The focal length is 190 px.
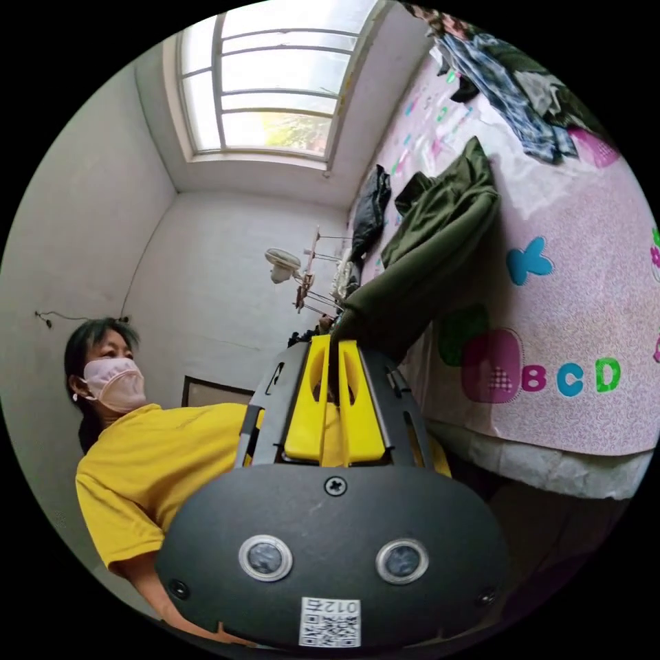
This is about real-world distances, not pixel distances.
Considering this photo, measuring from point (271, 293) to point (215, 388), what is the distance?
1008 mm

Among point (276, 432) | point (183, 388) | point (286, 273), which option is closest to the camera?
point (276, 432)

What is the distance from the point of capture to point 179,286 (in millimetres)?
1496

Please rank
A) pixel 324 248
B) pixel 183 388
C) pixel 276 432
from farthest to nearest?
pixel 324 248 → pixel 183 388 → pixel 276 432

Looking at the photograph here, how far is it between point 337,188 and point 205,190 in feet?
5.293

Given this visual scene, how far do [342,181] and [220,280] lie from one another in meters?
1.583

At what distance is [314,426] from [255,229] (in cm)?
219.1

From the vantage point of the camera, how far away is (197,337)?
1.496 m

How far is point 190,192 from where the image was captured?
1.586 meters

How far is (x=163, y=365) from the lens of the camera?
54.30 inches

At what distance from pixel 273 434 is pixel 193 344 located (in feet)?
6.178

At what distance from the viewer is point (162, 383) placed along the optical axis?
1.356 meters

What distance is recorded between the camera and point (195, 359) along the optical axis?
146.9 cm

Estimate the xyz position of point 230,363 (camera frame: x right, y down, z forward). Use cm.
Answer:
(-89.7, 23.2, 154.6)

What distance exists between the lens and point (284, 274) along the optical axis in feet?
3.297

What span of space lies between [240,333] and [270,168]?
1.681 meters

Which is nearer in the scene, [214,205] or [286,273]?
[286,273]

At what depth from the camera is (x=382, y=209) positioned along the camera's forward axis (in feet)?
2.730

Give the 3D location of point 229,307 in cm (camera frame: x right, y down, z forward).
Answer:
(-94.3, -26.6, 160.0)

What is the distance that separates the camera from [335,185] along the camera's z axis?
65.94 inches

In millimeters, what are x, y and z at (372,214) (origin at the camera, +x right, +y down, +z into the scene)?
(196, -606, 831)

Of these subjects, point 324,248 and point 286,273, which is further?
point 324,248

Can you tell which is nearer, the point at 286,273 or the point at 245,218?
the point at 286,273
